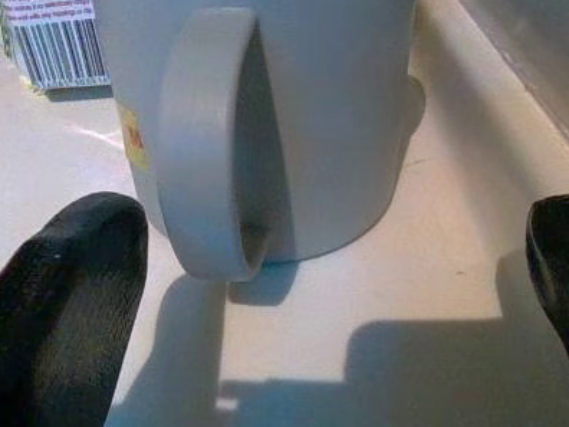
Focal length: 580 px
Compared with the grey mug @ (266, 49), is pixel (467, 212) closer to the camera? no
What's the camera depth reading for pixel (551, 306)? Somewhere near 0.09 m.
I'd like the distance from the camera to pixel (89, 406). That's 0.08 m.
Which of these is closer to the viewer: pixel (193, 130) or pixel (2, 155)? Pixel (193, 130) is nearer the lens.
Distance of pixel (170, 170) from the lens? Depth: 0.10 m.
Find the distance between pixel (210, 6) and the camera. 0.10 m from the camera.
